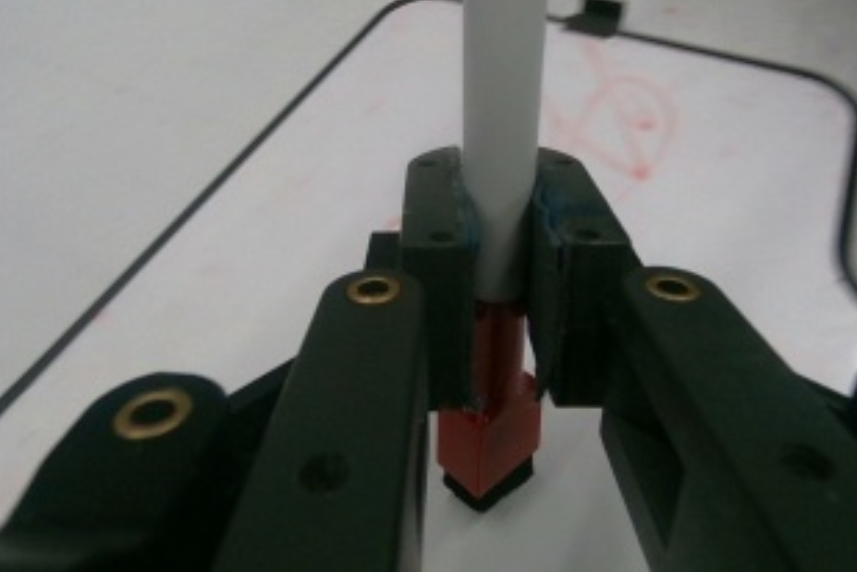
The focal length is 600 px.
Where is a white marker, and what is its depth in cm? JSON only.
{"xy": [495, 106], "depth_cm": 8.9}
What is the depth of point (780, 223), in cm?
15.1
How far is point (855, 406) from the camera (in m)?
0.062
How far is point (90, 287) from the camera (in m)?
0.157
